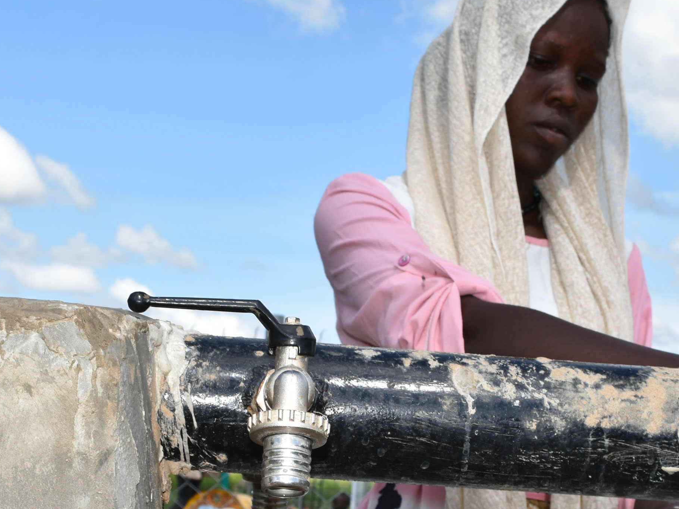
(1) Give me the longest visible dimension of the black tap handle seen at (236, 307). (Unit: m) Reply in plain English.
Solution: Around 0.11 m long.
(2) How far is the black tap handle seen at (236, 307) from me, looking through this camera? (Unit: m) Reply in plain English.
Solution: It's about 0.83 m away.
